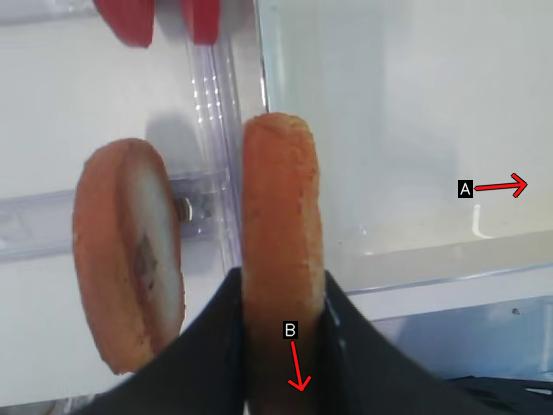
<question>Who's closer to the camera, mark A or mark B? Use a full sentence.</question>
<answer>Of mark A and mark B, the shallower in depth is mark B.</answer>
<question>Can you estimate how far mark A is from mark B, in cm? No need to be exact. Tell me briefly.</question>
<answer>Straight-line distance, mark B to mark A: 22 cm.</answer>
